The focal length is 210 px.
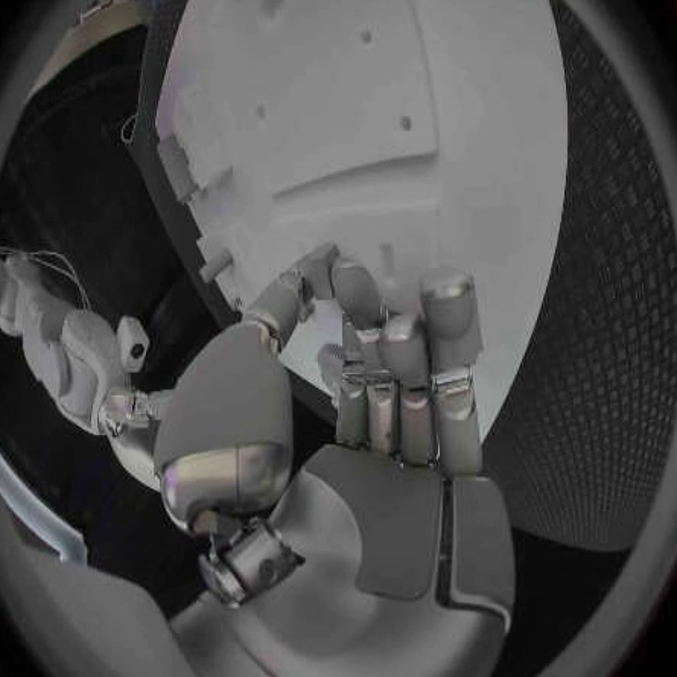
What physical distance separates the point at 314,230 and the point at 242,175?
7.8 cm

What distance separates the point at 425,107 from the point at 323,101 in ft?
0.147

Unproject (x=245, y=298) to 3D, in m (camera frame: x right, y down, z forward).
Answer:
(-0.115, -0.039, 0.241)

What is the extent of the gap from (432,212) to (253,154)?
4.62 inches

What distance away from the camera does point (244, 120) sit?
9.6cm

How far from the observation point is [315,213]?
109 millimetres

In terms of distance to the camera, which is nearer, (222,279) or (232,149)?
(232,149)

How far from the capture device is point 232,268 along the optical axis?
0.214m

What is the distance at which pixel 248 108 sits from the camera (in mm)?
88

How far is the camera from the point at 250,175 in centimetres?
12.6

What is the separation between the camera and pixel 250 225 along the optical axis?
0.161m

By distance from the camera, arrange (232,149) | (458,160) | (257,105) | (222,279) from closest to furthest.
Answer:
(458,160) < (257,105) < (232,149) < (222,279)

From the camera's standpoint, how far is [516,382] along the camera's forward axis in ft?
0.326

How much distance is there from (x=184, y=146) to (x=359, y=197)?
19.0cm

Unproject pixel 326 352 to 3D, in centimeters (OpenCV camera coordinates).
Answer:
(-1.1, 1.0, 19.3)

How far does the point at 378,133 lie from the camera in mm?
66

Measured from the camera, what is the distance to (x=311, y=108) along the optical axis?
72mm

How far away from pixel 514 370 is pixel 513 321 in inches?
1.05

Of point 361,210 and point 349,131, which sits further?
point 361,210

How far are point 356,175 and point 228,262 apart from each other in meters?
0.157

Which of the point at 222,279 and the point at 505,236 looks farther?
the point at 222,279

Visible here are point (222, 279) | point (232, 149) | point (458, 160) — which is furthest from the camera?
point (222, 279)

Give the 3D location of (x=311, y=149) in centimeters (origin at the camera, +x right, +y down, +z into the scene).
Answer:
(-1.3, -7.5, 8.6)
